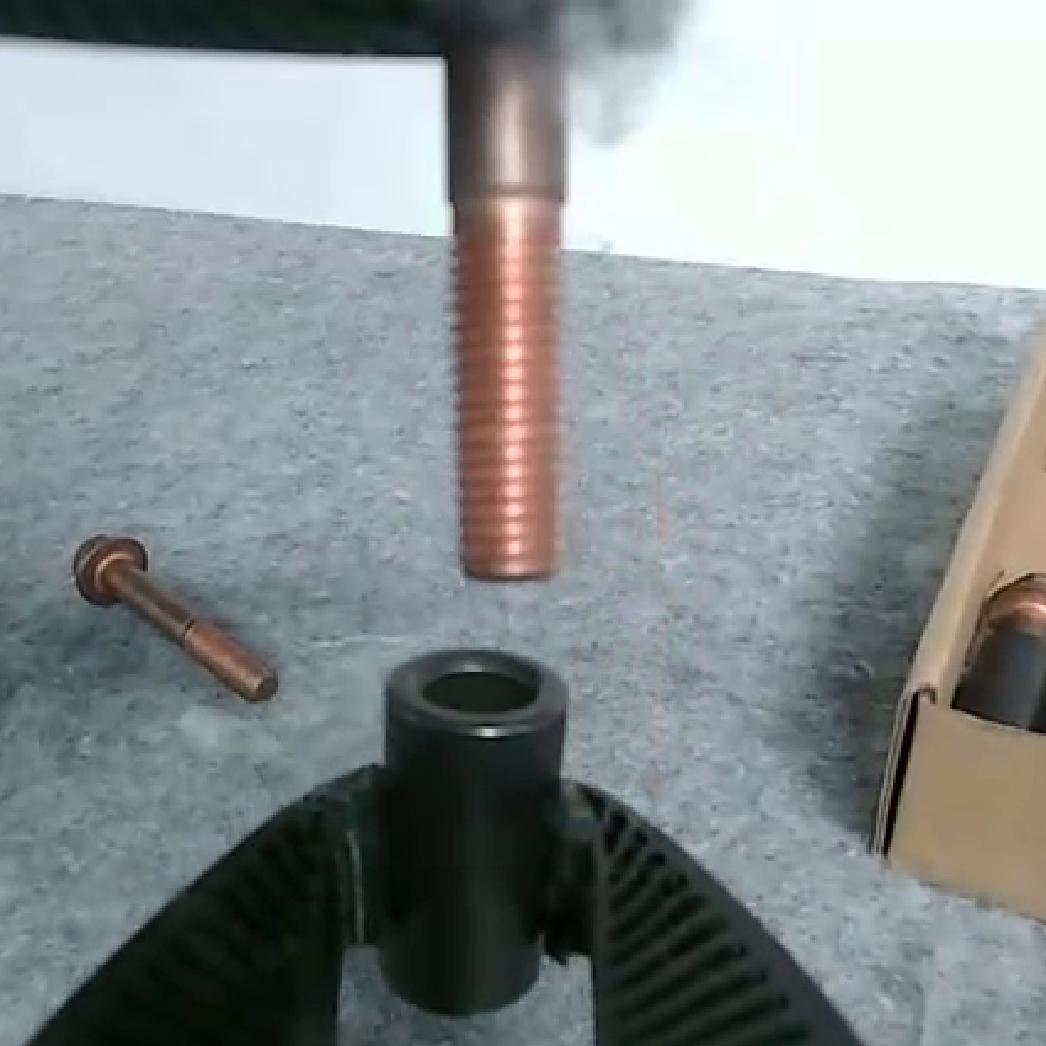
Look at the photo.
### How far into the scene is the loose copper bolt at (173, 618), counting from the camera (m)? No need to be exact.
0.28 meters

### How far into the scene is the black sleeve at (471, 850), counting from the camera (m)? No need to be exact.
0.11 meters

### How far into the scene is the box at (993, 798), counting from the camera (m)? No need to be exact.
0.19 meters

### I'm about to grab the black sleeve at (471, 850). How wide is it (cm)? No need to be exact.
2 centimeters

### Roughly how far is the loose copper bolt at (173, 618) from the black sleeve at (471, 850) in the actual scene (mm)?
187 millimeters

